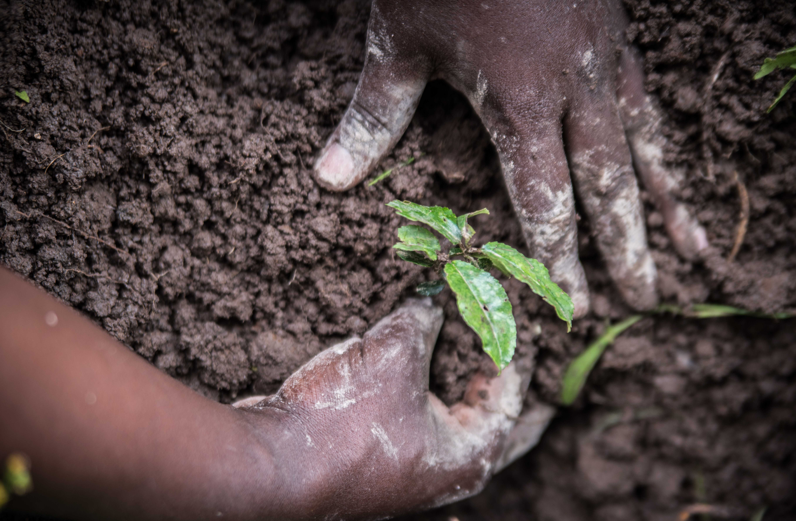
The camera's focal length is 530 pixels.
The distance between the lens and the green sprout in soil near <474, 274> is 7 inches.
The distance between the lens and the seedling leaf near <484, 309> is 7 inches.
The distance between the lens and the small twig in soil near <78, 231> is 8 inches.
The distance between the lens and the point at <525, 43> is 8 inches.
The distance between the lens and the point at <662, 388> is 11 inches.
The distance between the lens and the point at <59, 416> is 6 inches.
